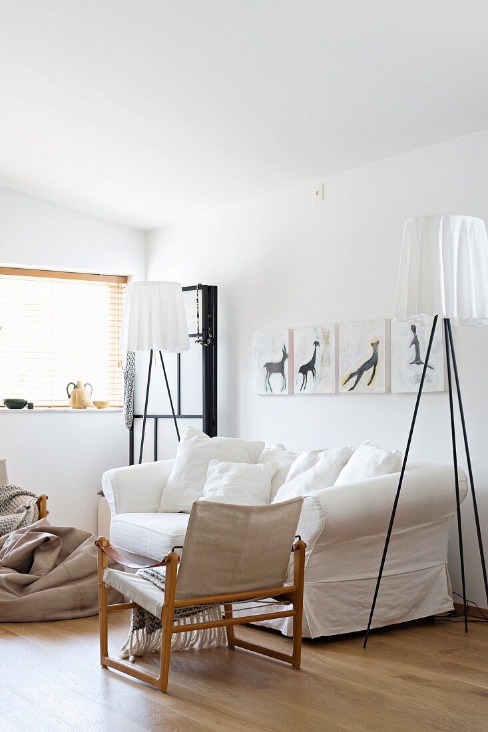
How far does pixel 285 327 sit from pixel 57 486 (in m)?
2.44

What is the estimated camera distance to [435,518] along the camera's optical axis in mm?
3959

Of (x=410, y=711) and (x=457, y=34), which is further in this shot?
(x=457, y=34)

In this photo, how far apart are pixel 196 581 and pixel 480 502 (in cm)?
191

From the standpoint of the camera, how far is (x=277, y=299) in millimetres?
5559

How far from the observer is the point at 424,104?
4.02m

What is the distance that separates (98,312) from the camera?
6977mm

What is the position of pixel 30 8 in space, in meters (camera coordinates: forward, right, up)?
(3.68, -1.01, 1.69)

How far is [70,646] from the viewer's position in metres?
3.60

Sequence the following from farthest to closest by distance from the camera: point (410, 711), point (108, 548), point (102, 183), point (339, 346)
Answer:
point (102, 183) > point (339, 346) > point (108, 548) > point (410, 711)

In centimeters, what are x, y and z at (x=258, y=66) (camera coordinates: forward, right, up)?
(386, 7, 149)

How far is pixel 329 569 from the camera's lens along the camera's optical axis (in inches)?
143

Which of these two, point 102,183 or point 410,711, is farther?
point 102,183

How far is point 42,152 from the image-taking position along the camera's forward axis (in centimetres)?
553

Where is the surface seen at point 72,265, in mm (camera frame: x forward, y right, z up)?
(6633, -1463, 859)

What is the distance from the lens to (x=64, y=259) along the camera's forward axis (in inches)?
259

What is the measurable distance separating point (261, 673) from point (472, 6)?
2842mm

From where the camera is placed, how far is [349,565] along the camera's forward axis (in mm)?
3719

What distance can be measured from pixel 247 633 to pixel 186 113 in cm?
290

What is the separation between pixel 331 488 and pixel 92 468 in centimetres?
345

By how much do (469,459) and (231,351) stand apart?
244cm

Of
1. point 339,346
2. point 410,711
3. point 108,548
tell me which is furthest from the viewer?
point 339,346

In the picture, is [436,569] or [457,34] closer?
[457,34]
